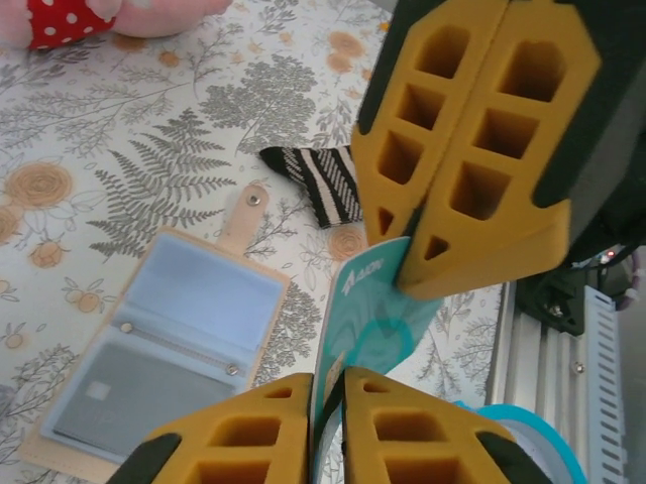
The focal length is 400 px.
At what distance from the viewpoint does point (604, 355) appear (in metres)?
0.370

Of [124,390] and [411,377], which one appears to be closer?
[124,390]

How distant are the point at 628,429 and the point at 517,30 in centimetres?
40.7

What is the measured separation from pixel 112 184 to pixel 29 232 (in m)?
0.064

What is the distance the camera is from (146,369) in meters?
0.239

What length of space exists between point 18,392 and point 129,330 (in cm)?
6.5

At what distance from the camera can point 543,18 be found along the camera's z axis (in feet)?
0.235

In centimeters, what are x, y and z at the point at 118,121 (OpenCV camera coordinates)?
(-16.7, -10.1, 32.9)

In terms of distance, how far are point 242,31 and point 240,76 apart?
7.3 centimetres

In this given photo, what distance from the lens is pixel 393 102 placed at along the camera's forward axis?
91 mm

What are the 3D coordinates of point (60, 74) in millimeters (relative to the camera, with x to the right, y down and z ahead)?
(-219, -143, 333)

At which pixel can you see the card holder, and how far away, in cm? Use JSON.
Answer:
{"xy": [207, 298], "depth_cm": 27.1}

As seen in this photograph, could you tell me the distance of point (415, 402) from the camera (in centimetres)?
7.3

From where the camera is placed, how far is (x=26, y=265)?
255mm

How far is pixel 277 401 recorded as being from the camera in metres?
0.074

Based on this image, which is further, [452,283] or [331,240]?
[331,240]

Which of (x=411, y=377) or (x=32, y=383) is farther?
(x=411, y=377)

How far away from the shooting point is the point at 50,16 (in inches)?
11.76
